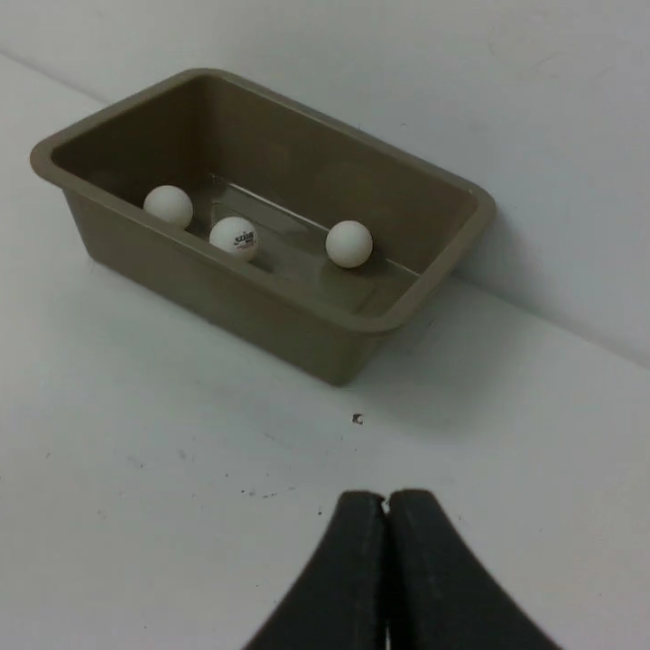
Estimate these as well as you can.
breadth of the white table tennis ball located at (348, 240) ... 39 millimeters
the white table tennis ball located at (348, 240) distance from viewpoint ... 689 millimeters
